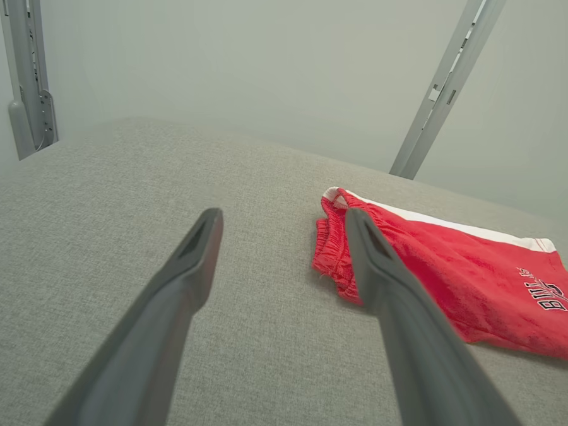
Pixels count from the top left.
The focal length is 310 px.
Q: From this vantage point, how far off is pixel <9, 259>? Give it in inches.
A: 8.7 inches
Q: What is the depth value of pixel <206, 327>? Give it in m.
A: 0.218 meters
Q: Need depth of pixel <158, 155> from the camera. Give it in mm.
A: 387 millimeters
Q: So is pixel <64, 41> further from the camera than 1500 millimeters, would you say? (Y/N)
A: N
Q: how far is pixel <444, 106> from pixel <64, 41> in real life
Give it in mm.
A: 940 millimeters
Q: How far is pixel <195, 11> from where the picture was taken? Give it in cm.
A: 65.5 centimeters
